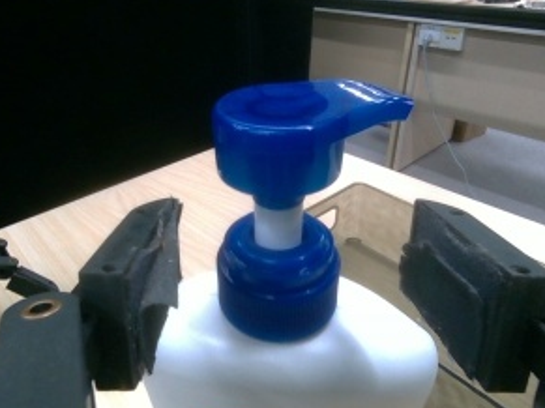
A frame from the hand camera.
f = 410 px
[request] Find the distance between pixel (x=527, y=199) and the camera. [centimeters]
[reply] 171.2 cm
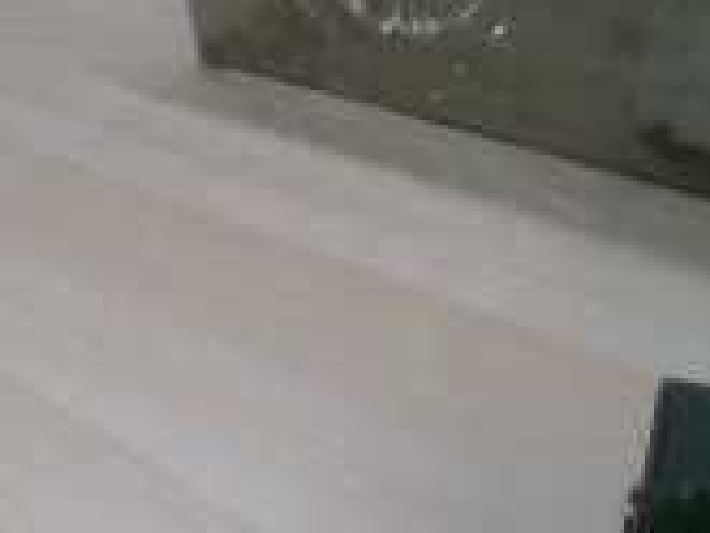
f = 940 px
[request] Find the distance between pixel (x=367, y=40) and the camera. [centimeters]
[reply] 29.5 cm
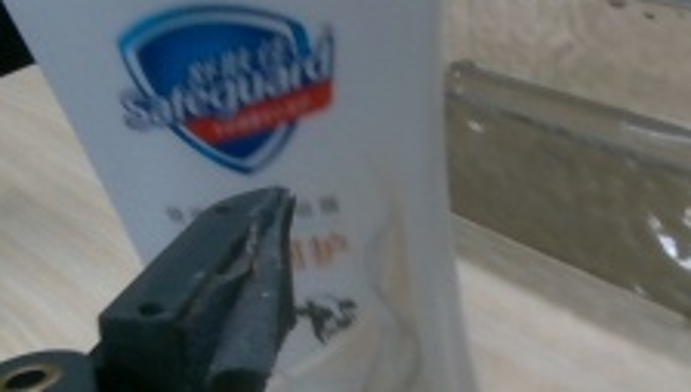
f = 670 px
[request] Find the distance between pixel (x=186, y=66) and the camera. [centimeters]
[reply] 14.8 cm
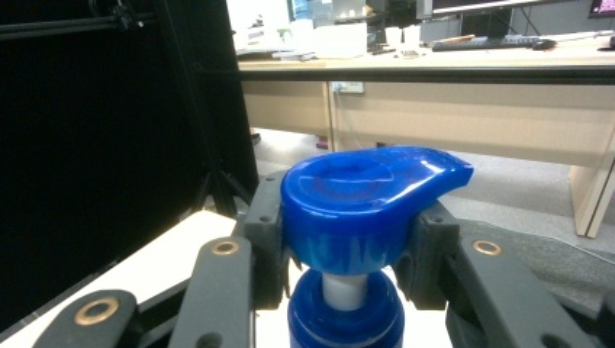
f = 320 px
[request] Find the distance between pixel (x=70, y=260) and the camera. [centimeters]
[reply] 117.2 cm
